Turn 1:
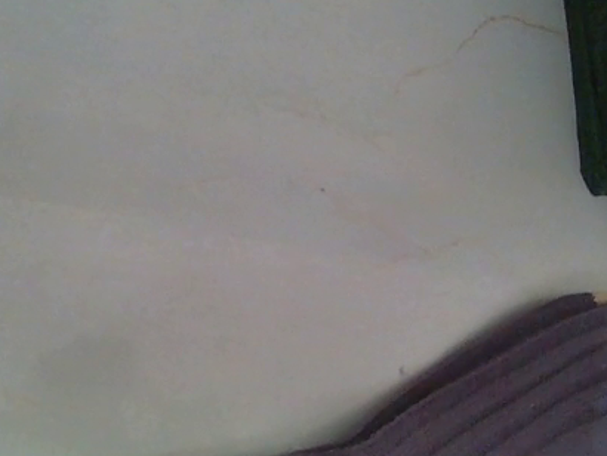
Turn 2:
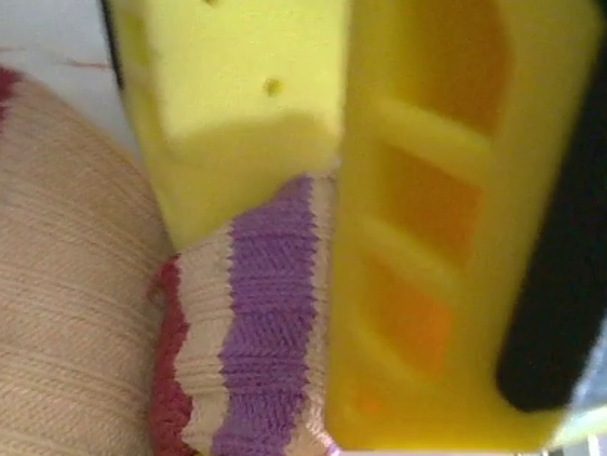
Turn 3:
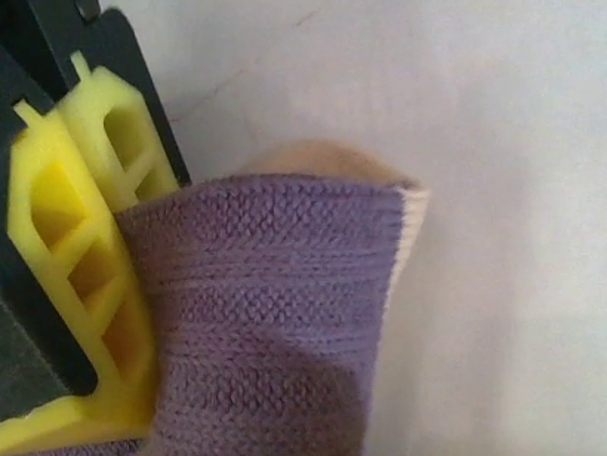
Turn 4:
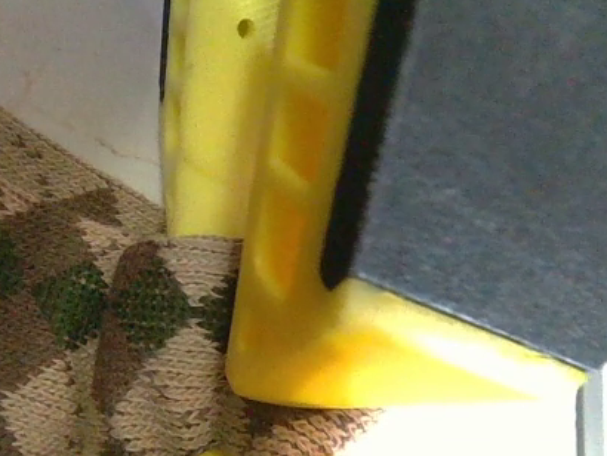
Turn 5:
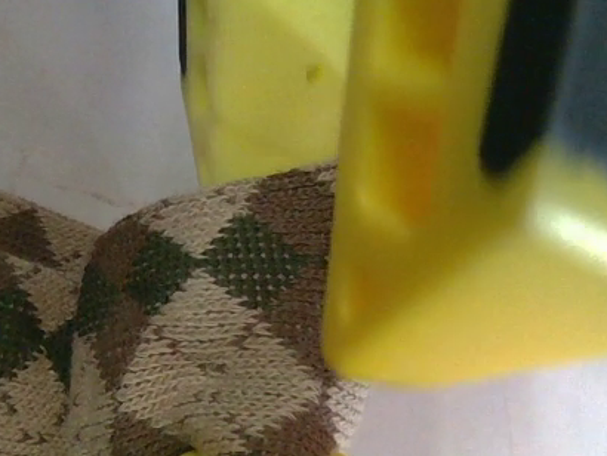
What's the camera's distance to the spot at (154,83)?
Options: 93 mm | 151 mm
151 mm
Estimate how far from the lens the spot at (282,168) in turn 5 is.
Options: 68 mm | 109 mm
109 mm
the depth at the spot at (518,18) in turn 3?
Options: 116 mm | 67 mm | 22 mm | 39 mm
116 mm
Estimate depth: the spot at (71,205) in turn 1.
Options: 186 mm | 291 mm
186 mm
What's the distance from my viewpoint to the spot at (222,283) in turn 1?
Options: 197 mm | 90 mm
197 mm
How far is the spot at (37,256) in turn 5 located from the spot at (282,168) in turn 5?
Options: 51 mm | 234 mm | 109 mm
51 mm
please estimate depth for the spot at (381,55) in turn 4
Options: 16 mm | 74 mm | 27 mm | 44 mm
44 mm
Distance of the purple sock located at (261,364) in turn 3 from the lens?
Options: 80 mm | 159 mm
80 mm
